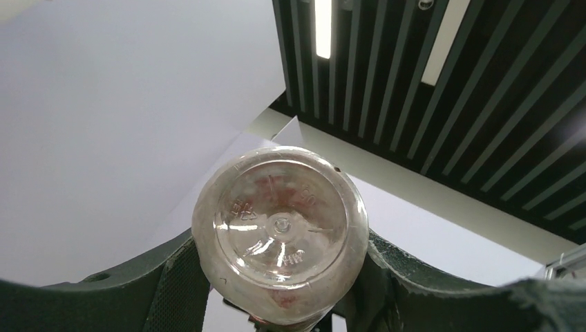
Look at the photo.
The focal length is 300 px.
The spot at (142,25) is how far from the camera in m? Just the number.
=> 0.64
Of the spot at (512,212) and the spot at (312,142), which is a longer way from the camera?
=> spot at (312,142)
What's nearer the camera in this picture, the spot at (283,115) or the spot at (425,146)?
=> spot at (425,146)
